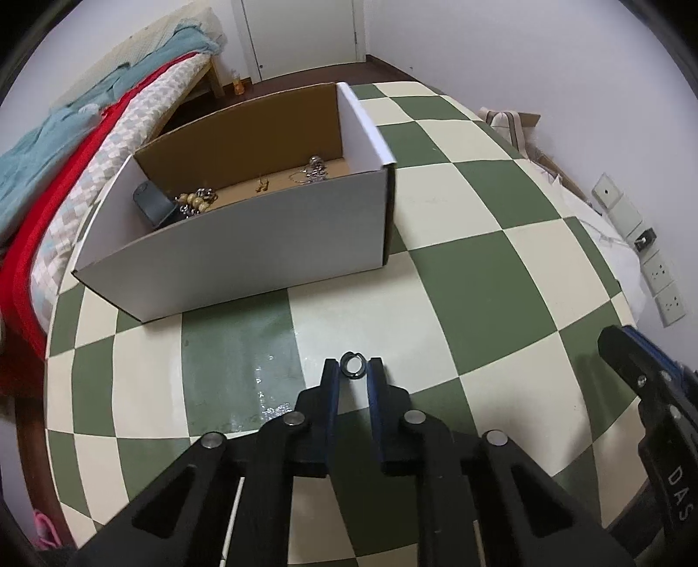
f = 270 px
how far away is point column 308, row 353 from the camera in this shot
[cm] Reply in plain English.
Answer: By my estimate, point column 308, row 353 is 13.3 cm from the camera.
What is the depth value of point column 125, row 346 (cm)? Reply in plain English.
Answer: Point column 125, row 346 appears at a camera distance of 13.8 cm.
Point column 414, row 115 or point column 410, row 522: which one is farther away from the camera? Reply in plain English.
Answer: Comparing point column 410, row 522 and point column 414, row 115, the more distant object is point column 414, row 115.
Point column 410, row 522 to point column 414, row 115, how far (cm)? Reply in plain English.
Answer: From point column 410, row 522 to point column 414, row 115 it is 33.9 cm.
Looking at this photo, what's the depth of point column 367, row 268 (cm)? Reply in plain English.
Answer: Along the camera's viewing axis, point column 367, row 268 is 15.0 cm out.
